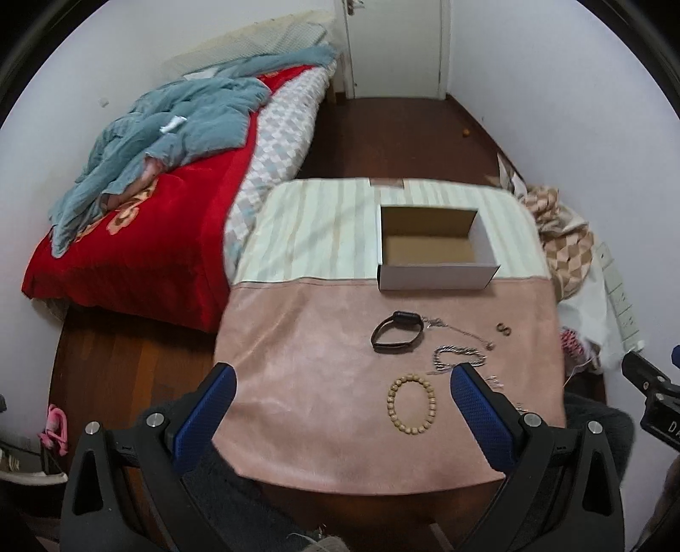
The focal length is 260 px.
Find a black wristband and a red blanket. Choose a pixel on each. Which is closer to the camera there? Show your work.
Black wristband: at (407, 321), depth ~ 36.1 cm
Red blanket: at (149, 259), depth ~ 48.5 cm
Depths: 36.1 < 48.5
Closer: black wristband
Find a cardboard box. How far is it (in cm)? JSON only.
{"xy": [428, 248], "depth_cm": 44.1}
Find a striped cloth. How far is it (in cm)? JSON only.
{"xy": [317, 229], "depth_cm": 48.5}
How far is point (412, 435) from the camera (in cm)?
29.6
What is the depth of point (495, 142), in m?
1.286
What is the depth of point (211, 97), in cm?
73.0
